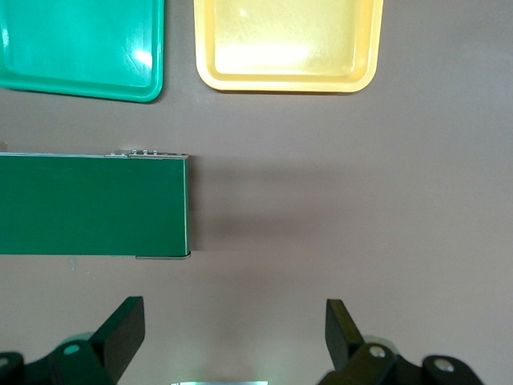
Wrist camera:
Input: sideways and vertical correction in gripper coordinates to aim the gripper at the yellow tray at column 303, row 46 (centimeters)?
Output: 8.2 cm to the right and 24.6 cm up
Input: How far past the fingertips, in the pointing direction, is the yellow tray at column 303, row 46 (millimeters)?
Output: ~333 mm
